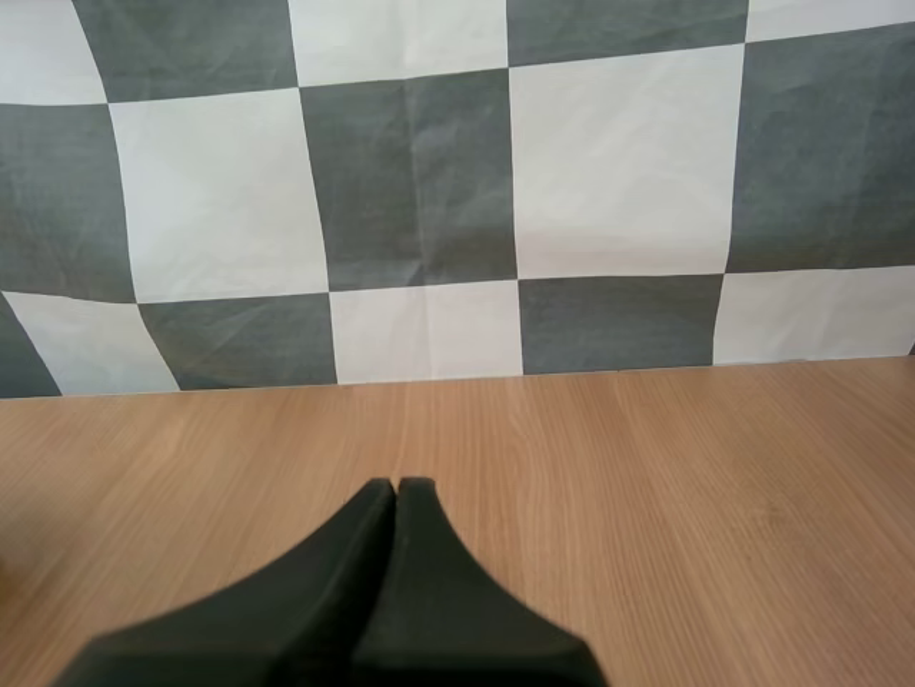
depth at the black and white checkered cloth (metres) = 0.439
